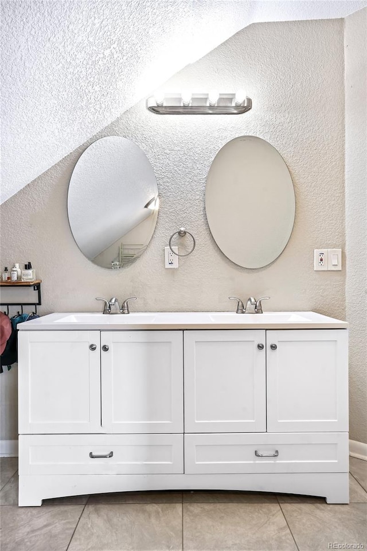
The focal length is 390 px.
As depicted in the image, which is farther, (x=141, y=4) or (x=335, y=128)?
(x=335, y=128)

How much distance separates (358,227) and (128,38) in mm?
1566

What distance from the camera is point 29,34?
62.2 inches

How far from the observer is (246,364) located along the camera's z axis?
1763 mm

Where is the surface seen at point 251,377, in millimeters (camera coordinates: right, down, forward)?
(306, 461, 1760)

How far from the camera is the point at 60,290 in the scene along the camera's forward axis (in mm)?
2248

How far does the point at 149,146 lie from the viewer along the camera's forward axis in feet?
7.34

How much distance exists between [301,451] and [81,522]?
0.99 metres

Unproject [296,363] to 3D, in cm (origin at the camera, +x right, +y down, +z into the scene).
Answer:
(51, 39, 176)

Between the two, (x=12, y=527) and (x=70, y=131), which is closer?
(x=12, y=527)

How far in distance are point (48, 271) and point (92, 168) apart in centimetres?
64

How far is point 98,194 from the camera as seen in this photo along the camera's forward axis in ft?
7.32

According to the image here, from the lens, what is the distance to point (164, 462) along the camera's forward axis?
5.75ft

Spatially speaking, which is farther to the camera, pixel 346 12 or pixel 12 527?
pixel 346 12

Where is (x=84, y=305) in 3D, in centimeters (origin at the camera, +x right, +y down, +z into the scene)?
(-57, 17, 225)

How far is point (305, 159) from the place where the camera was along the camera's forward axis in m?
2.24

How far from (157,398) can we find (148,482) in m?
0.37

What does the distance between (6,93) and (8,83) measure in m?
0.06

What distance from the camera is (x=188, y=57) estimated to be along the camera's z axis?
221cm

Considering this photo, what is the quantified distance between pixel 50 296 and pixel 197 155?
1.17 metres

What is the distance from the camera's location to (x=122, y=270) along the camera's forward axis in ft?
7.36
